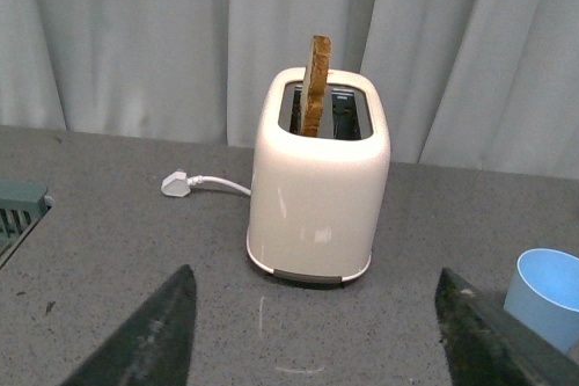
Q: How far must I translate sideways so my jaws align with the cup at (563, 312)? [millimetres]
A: 228 millimetres to the right
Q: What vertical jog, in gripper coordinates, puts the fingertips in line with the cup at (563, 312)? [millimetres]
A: 199 millimetres down
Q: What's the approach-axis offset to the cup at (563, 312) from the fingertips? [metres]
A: 0.194 metres
